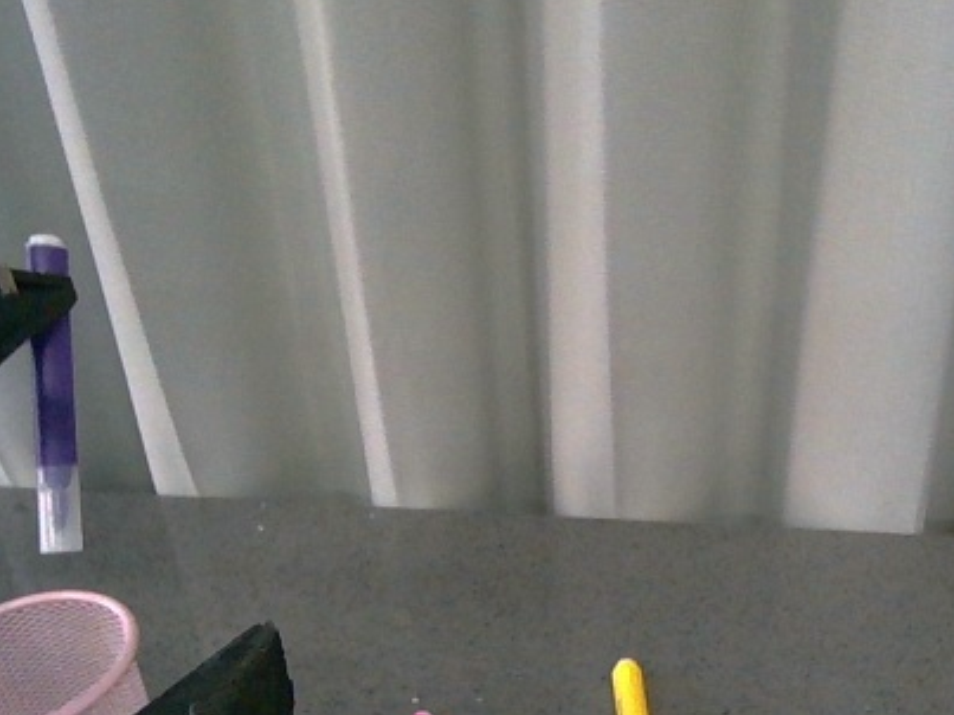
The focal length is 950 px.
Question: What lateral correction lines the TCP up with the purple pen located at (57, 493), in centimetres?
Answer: Looks like 23.4 centimetres to the left.

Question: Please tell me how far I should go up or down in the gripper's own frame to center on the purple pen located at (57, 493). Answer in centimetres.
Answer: You'd move 14.9 centimetres down.

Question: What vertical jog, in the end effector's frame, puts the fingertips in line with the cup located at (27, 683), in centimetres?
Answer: It's 21.6 centimetres down.

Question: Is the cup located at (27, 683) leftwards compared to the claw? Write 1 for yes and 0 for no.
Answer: 1

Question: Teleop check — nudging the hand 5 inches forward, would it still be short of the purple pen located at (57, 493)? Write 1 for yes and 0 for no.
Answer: 1

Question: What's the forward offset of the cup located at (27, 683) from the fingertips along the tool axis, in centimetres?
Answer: Estimated 21.6 centimetres.

